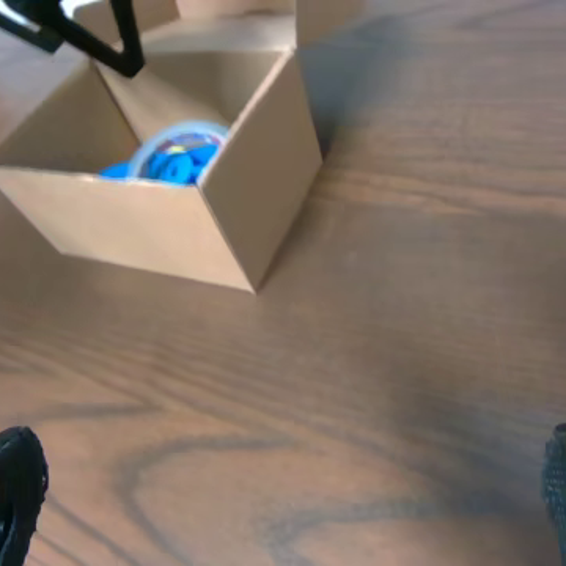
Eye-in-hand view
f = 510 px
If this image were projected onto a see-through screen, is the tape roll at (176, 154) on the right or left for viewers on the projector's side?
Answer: Left
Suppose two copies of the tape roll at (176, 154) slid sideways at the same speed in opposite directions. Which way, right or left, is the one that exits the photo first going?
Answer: Left
